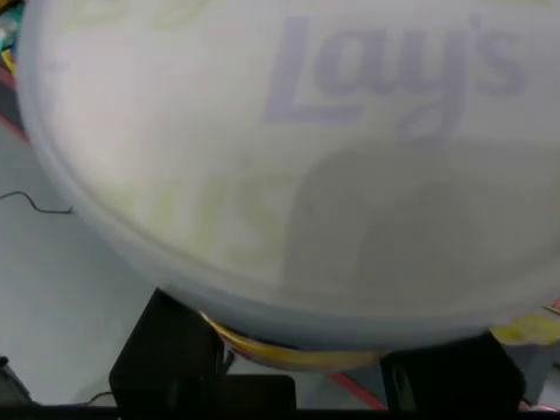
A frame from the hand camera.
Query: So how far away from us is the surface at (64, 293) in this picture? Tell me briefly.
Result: 1211mm, roughly.
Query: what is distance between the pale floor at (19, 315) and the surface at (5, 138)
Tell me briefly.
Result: It's about 759mm.
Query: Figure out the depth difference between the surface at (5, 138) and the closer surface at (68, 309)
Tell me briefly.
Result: The surface at (5, 138) sits 312mm further back.
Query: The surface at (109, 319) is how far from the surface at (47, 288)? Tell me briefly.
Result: Roughly 258mm.
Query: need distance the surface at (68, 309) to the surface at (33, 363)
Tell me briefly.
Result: Looks like 177mm.
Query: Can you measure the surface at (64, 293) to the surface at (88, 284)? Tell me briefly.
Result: roughly 81mm
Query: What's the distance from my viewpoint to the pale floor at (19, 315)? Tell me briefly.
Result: Maybe 1188mm.
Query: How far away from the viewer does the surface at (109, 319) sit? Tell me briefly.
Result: Maybe 1161mm.
